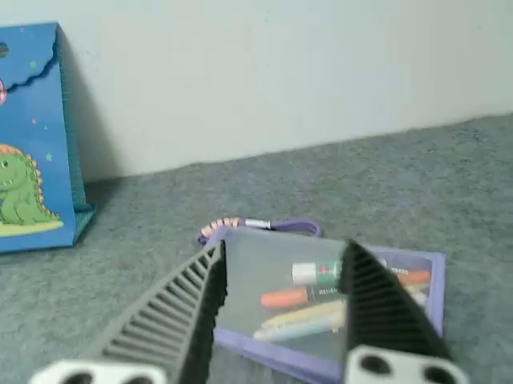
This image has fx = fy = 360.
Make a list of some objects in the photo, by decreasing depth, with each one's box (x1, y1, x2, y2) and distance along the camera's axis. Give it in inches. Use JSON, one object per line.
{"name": "blue dinosaur gift bag", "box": [0, 23, 95, 252], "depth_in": 16.7}
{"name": "orange marker", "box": [261, 286, 340, 308], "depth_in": 12.7}
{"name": "beige pen", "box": [261, 300, 346, 329], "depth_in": 12.1}
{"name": "light blue pen", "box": [253, 310, 345, 342], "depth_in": 11.7}
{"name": "orange marker", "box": [397, 270, 430, 286], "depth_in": 11.6}

